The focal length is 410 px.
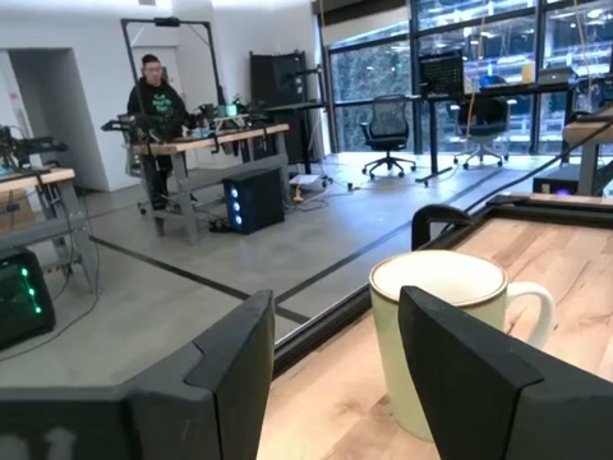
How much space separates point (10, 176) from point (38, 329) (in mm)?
844

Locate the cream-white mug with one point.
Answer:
[397, 350]

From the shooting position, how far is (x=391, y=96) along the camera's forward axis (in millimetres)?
4710

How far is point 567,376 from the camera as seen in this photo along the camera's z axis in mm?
61

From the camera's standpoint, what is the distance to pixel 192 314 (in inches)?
87.99

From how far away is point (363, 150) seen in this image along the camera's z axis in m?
5.575

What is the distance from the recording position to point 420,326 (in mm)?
91

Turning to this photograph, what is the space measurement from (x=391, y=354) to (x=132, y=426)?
284 mm

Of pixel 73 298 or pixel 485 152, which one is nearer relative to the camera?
pixel 73 298

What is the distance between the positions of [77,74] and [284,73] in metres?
2.420

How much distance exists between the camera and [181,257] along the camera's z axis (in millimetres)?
3118

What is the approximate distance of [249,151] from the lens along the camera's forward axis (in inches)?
139.80

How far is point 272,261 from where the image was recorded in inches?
112.06

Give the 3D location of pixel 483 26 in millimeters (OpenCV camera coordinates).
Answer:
(1836, -2118, 4329)

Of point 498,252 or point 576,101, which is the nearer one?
point 498,252

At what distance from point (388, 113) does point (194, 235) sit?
2.763 metres

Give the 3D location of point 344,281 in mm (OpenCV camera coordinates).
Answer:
(218, 302, 2423)
